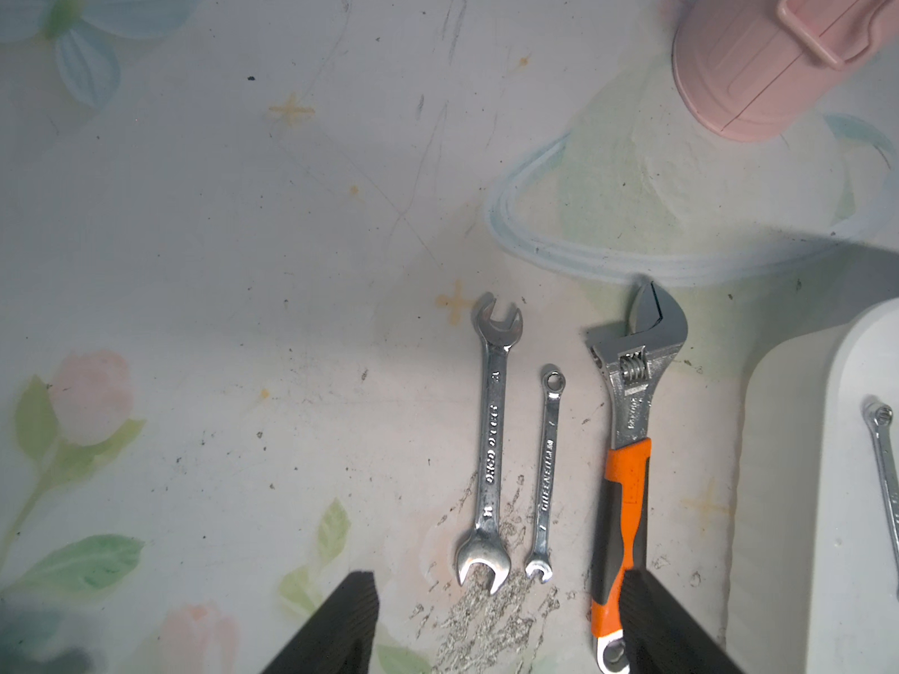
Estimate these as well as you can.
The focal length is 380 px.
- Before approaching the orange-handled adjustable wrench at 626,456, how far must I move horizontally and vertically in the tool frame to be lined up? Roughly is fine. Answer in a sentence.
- Go 7 cm right and 5 cm down.
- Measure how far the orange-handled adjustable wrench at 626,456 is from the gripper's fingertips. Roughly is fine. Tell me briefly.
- 13 cm, roughly.
